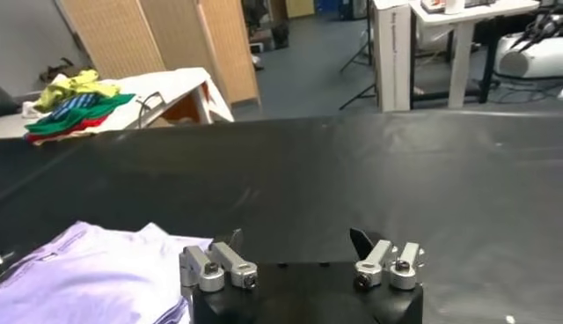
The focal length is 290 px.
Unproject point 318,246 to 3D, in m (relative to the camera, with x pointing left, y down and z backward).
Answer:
(-0.041, 0.094, -0.341)

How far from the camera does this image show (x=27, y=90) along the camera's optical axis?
314.2cm

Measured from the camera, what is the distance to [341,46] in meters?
4.16

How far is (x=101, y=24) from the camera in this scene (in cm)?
210.1

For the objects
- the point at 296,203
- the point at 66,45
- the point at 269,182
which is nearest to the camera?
the point at 296,203

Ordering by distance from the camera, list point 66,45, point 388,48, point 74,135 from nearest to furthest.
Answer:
point 74,135, point 388,48, point 66,45

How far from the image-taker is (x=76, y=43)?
365.0cm

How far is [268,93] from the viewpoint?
3192 mm

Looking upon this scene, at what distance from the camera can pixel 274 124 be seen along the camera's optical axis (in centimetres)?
63.0

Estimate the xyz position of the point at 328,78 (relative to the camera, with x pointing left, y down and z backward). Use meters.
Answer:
(-0.497, -0.973, -3.190)

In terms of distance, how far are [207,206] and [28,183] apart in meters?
0.50

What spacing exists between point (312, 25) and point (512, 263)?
632.3cm

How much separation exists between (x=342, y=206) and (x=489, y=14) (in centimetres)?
108.8

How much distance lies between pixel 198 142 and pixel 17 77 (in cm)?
370.2

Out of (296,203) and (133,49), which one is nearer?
(296,203)

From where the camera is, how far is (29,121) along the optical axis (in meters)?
1.11

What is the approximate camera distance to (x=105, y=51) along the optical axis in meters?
2.19

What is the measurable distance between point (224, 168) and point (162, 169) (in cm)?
14.1

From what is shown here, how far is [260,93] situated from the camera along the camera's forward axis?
3237 millimetres

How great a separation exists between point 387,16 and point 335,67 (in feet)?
8.13

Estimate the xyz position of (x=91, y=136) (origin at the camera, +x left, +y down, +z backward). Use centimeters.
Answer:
(54.9, -8.9, -81.9)

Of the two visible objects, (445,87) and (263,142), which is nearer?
(263,142)

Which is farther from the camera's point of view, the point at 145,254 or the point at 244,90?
the point at 244,90
